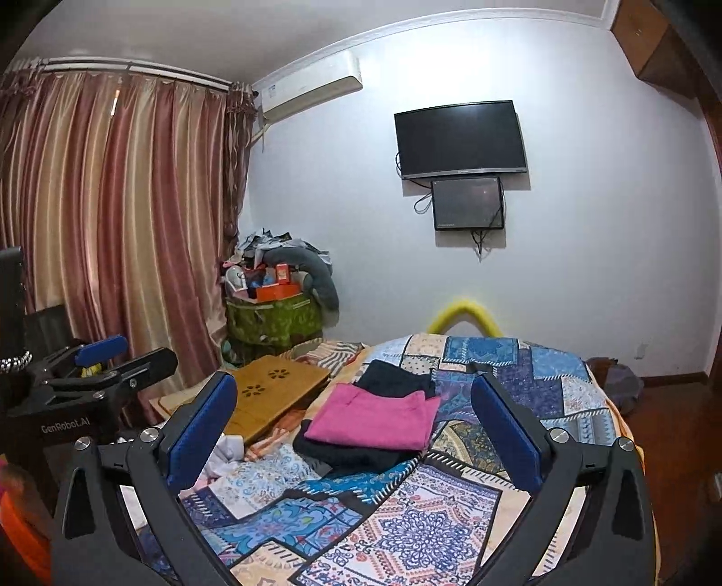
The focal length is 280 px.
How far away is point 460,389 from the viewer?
729 mm

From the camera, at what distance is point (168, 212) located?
1.490 meters

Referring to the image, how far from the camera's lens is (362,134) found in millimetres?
1613

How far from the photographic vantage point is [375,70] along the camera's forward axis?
143.4 cm

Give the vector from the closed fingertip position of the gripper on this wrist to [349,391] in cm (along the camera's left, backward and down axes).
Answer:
(0.9, -49.2, 17.7)

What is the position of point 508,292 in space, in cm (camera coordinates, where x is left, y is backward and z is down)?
(-88.5, -141.2, -3.8)

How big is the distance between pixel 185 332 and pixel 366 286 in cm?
124.0

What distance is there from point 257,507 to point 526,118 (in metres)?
1.965

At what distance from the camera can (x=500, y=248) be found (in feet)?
4.538

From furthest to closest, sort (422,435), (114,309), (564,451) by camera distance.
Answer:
1. (114,309)
2. (422,435)
3. (564,451)

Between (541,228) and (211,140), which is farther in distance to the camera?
(211,140)

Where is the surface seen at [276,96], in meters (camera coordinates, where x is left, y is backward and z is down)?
(0.589, -1.694, -1.576)

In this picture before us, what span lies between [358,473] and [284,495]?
14.8 centimetres

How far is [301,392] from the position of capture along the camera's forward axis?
2.787 feet

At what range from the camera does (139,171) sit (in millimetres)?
1249

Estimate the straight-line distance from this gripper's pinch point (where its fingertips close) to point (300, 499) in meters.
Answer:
0.381

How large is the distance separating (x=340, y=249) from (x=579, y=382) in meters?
1.617

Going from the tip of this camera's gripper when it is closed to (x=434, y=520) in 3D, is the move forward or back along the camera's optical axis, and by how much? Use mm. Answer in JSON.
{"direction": "forward", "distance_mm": 163}

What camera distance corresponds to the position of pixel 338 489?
0.378 m

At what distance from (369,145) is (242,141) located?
1.136 metres

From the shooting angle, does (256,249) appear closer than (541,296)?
No

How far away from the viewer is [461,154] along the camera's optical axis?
129.9 centimetres

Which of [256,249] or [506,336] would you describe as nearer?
[506,336]

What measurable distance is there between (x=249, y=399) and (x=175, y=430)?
83.1 centimetres

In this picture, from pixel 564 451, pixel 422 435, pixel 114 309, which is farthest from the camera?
pixel 114 309

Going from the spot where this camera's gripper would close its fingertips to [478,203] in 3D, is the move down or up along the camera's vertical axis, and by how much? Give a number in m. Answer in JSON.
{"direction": "up", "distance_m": 0.549}

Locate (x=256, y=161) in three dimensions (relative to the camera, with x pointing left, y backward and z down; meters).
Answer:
(0.826, -2.091, -1.187)
